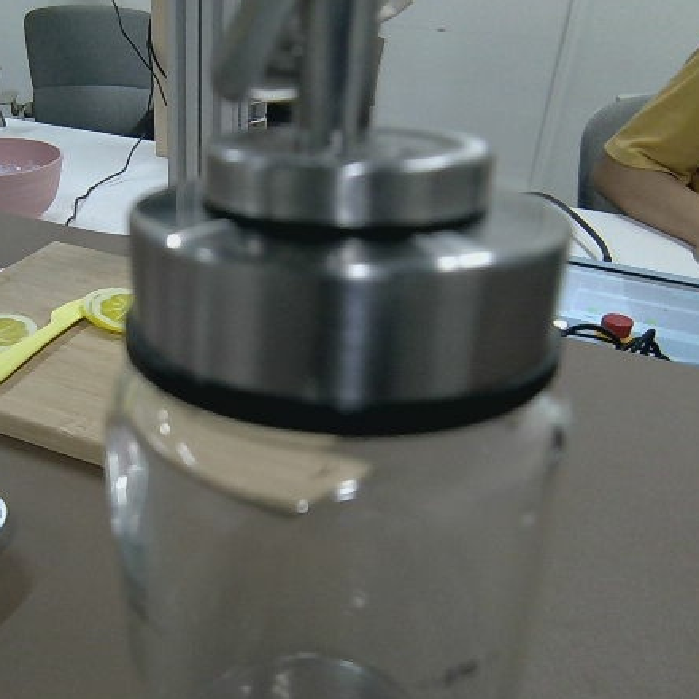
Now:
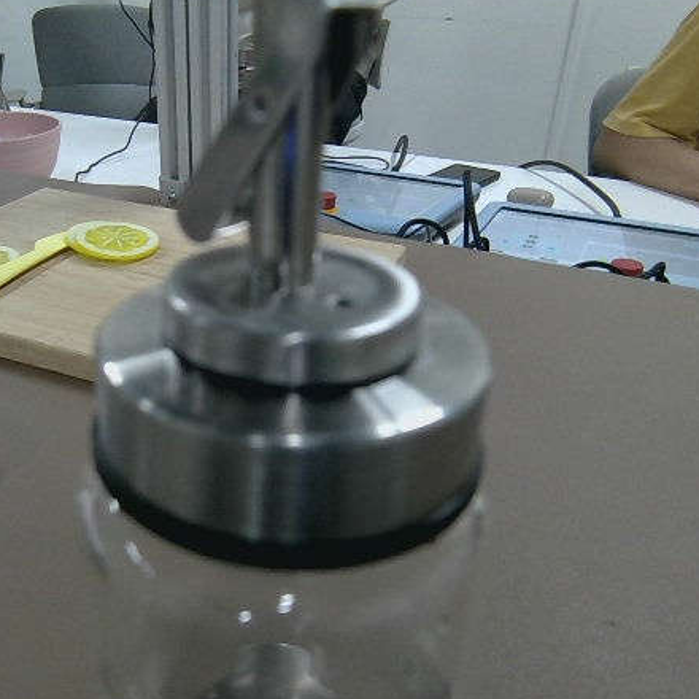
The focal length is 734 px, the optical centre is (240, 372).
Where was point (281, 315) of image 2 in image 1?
moved
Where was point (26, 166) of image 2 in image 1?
[27, 199]
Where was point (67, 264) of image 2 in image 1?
[83, 336]
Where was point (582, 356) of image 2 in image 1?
[578, 444]
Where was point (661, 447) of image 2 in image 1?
[653, 548]
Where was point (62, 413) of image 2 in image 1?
[88, 508]
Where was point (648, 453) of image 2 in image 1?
[641, 555]
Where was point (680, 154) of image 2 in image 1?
[674, 191]
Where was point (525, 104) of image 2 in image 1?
[515, 116]
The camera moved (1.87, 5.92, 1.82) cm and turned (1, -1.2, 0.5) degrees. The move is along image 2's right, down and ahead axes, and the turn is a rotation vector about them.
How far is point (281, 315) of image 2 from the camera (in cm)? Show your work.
In image 1: it moved, so can't triangulate
Depth by eye ≈ 8.4 cm
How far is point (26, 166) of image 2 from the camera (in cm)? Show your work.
In image 1: (27, 199)
Lens distortion: small
With the camera's turn undone = (27, 199) rotated by (-1, 1.2, -0.5) degrees = (43, 215)
Shift in y = 215 - 166 = 49 px
Pixels from centre = 215 - 372 = -157 px
Depth = (focal length * move down - pixels from centre * move ahead) / shift = (734 * 5.92 - (-157) * 1.82) / 49 = (4345.28 - (-285.74)) / 49 = 4631.02 / 49 = 94.5 cm
